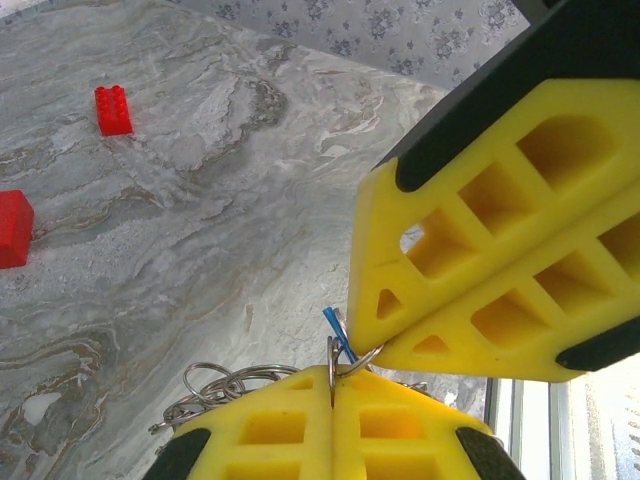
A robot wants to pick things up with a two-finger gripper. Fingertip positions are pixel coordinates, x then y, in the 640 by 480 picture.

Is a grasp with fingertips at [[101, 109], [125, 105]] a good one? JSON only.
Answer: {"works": false, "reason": "too_narrow"}

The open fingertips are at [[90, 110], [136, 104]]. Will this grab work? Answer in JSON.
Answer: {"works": true}

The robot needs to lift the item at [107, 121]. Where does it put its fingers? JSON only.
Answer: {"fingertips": [[89, 117], [139, 112]]}

